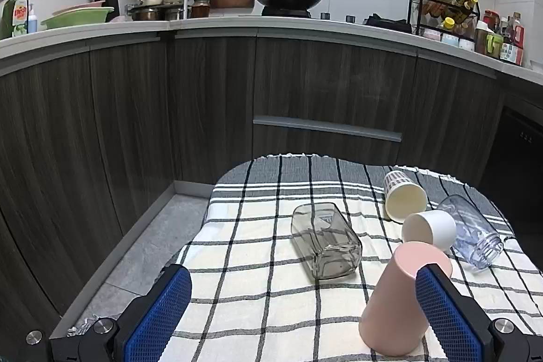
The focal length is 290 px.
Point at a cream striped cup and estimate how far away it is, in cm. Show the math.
Location: (405, 192)
Edge pixels: (384, 203), (418, 185)
Apparent size = sqrt((418 - 384)**2 + (203 - 185)**2) = 38 px
True size ~ 6.4 cm
Depth = focal length * true size / apparent size = 290 * 6.4 / 38 = 48.8 cm
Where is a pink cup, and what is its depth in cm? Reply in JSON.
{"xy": [393, 304], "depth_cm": 23.2}
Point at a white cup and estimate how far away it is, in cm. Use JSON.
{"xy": [430, 227], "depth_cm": 35.9}
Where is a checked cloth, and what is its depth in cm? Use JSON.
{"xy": [260, 337], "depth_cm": 26.4}
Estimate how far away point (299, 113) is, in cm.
108.1
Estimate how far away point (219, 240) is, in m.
0.391
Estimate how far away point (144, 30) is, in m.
0.772
